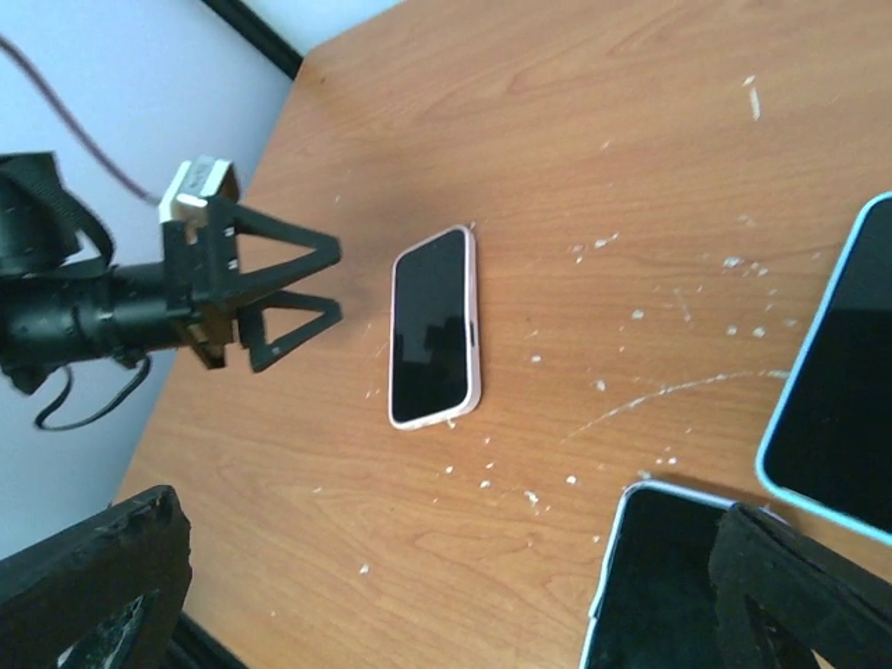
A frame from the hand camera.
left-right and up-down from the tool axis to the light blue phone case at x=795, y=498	143 mm to the right / 93 mm down
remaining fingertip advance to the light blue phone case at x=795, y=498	100 mm
